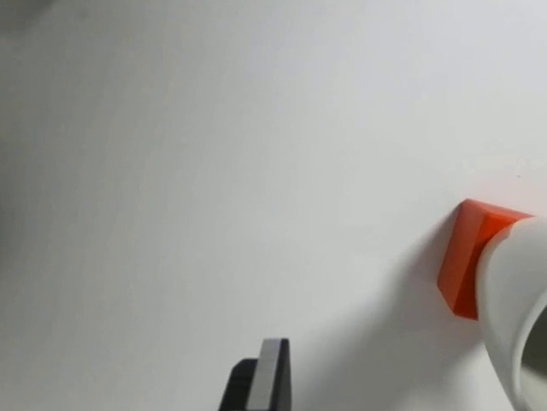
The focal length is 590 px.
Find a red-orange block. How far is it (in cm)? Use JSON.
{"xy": [485, 218], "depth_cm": 26.0}
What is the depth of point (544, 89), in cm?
28.9
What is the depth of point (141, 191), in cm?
30.8
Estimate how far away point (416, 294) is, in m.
0.321
